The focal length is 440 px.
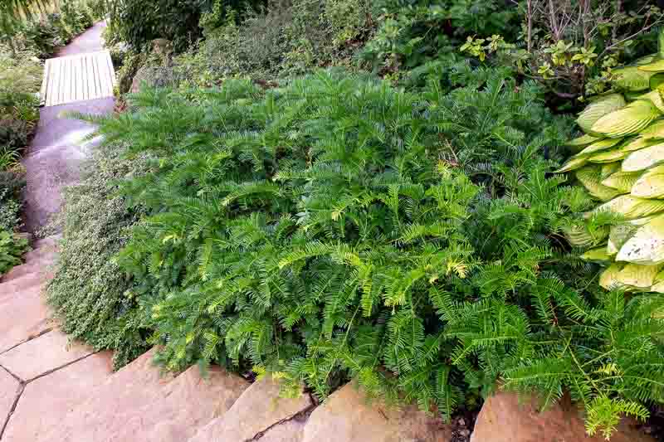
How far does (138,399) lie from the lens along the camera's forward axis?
7.22 feet

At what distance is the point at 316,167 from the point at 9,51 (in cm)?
1017

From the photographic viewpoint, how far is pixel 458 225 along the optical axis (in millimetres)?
1597

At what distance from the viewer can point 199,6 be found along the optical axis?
629 centimetres

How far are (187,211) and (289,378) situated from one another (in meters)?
0.99

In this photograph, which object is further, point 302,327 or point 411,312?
point 302,327

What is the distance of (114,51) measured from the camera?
8.91 metres

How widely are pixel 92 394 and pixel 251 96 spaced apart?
6.72 feet

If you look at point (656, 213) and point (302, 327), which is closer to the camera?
point (656, 213)

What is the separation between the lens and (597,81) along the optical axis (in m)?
2.23

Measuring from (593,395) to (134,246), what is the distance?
2.13 meters

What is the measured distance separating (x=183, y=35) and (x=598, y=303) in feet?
22.3

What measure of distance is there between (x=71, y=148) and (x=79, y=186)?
274cm

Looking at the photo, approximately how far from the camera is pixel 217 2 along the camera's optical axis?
5930 millimetres

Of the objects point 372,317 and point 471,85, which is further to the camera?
point 471,85

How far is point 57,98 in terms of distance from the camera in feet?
24.4

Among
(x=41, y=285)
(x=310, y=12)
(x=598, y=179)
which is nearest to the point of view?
(x=598, y=179)

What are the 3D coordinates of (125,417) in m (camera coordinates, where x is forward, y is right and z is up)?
(2.08, -0.98, -0.94)

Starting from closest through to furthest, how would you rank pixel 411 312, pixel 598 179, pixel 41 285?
pixel 411 312 → pixel 598 179 → pixel 41 285

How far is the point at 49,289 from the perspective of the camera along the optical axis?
3189 mm

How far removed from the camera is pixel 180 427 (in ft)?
6.37

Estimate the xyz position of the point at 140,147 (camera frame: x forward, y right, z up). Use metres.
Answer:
(2.41, -1.06, 0.41)

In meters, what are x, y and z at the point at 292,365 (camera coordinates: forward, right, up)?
(1.71, -0.15, -0.57)
